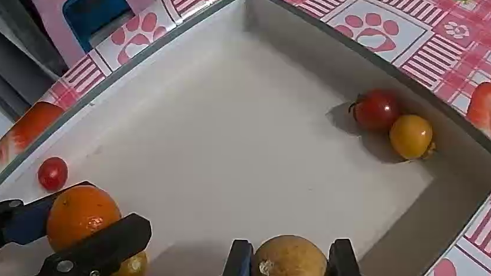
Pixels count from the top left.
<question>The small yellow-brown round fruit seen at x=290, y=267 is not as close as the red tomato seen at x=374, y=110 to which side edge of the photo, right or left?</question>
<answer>right</answer>
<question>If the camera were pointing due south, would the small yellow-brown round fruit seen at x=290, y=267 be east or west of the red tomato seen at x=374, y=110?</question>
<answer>east</answer>
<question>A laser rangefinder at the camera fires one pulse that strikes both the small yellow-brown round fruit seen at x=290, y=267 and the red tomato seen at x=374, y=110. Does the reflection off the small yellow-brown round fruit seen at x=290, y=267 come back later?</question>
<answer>no</answer>
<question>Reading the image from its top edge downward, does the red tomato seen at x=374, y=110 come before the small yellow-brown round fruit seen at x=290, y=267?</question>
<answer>yes</answer>
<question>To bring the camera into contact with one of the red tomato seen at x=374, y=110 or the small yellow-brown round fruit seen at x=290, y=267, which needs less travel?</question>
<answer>the small yellow-brown round fruit</answer>
